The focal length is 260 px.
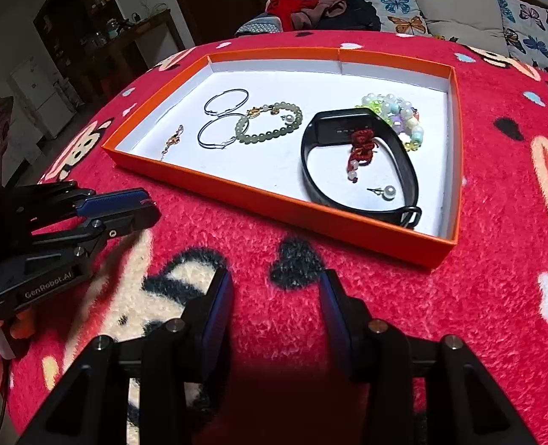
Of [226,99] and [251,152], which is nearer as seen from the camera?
[251,152]

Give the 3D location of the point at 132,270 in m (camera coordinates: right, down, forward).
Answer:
(-0.098, 0.034, 0.159)

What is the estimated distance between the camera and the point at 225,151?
0.662 feet

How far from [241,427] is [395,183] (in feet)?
0.525

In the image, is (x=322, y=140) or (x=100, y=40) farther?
(x=100, y=40)

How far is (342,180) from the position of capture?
0.158 m

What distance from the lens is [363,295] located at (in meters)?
0.121

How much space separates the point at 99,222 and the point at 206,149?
0.356 feet

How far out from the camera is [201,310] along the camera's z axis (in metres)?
0.091

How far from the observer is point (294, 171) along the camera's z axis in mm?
172

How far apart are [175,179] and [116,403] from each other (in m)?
0.153

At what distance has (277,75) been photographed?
0.259m

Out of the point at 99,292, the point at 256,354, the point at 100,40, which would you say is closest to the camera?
the point at 256,354

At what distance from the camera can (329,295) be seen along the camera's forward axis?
0.102 meters

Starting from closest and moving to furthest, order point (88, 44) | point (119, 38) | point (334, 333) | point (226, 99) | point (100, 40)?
point (334, 333)
point (226, 99)
point (119, 38)
point (100, 40)
point (88, 44)

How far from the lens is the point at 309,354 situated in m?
0.110

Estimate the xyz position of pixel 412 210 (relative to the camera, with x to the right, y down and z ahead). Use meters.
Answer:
(0.066, -0.005, 0.112)

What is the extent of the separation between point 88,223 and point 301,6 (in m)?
1.459

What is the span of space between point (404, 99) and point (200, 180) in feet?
0.602

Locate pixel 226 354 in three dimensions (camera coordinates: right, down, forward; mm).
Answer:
(-24, 66, 117)

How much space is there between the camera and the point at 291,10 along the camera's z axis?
101.4 centimetres

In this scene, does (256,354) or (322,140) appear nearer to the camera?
(256,354)
